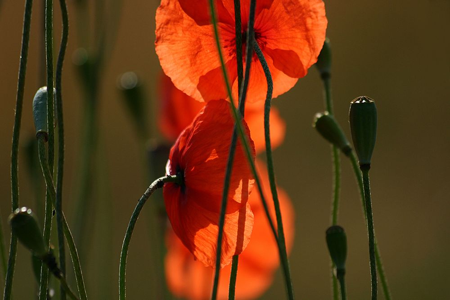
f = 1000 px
1. What's the depth to the poppy seed pod near (363, 128)?
26.8 centimetres
2. What's the range from the camera to the red poppy flower near (209, 186)?
28.4 centimetres
3. If I'm looking through this camera, how far away is the point at (209, 201)?
28.3 centimetres
